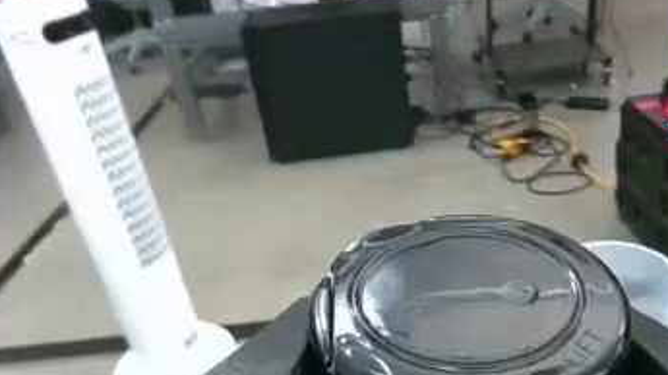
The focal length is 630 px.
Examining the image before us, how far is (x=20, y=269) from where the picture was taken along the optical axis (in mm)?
2226

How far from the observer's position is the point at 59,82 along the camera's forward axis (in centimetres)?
124.9

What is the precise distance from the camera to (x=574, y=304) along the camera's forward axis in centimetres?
8.4

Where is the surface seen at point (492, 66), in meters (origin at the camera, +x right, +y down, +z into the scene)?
(0.803, -0.606, 3.126)

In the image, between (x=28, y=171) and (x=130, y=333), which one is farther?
(x=28, y=171)

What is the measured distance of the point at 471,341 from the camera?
81mm

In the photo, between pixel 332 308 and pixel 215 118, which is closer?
pixel 332 308

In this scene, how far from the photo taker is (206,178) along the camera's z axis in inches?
105.59

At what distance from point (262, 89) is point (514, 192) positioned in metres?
1.049

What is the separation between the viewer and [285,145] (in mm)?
2637

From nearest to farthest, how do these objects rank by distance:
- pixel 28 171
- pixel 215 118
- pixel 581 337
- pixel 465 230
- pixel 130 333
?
pixel 581 337, pixel 465 230, pixel 130 333, pixel 28 171, pixel 215 118

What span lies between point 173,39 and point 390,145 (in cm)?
98.5

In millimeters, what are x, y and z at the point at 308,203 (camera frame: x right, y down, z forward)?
(-83, 62, 2317)

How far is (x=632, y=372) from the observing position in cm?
8.0

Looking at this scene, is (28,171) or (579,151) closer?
(579,151)

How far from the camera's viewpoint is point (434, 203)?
7.103 ft

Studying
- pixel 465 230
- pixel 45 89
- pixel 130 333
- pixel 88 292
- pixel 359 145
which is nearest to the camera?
pixel 465 230

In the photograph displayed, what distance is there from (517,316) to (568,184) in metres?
2.197

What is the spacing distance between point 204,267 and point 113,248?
664mm

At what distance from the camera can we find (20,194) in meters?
2.779

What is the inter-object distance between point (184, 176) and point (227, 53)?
0.672 metres

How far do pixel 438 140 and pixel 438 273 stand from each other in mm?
2598

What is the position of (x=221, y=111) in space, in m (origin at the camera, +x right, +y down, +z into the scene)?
(-0.569, -0.393, 3.404)
